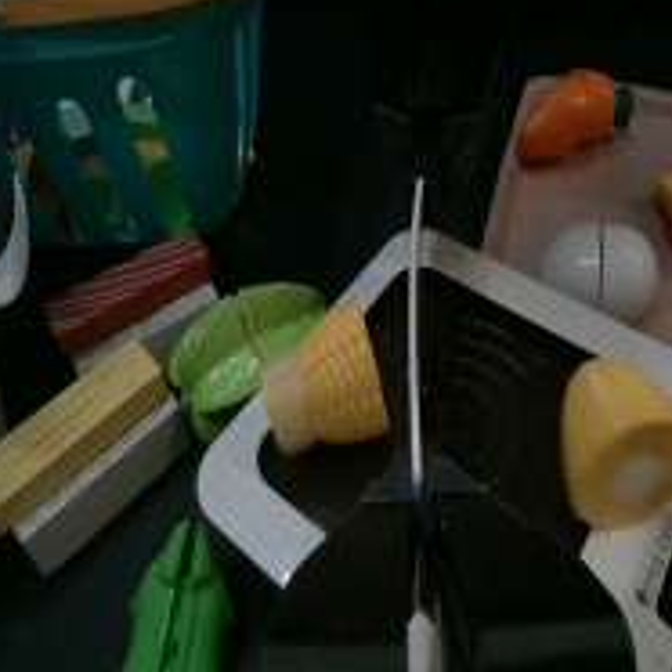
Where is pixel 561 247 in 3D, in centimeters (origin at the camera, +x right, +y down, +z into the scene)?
(10.2, -3.0, 25.2)

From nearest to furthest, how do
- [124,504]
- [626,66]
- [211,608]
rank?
[211,608] → [124,504] → [626,66]

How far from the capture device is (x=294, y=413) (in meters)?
0.196

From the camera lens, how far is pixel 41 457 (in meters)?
0.214

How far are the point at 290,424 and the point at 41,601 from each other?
0.364 feet

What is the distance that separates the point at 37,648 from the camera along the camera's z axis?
20.7 centimetres

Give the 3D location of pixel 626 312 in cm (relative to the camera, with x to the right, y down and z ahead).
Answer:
(13.0, -0.8, 24.3)

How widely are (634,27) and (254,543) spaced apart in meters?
0.450

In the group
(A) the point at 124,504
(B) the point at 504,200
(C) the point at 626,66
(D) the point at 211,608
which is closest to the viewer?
(D) the point at 211,608

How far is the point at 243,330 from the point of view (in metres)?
0.237

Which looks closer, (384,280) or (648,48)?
(384,280)

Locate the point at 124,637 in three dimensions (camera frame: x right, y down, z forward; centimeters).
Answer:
(-7.6, 8.2, 20.5)

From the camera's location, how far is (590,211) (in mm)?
320

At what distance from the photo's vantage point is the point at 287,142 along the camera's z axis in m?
0.394

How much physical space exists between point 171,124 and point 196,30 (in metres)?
0.046

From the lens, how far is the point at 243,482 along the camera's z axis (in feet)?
0.641

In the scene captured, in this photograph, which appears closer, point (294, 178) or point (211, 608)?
point (211, 608)

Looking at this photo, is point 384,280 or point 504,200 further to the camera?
point 504,200

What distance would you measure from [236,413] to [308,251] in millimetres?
116

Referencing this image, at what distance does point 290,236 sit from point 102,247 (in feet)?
0.361

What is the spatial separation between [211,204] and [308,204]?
59 millimetres

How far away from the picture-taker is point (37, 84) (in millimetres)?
263

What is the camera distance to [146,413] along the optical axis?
0.234 m
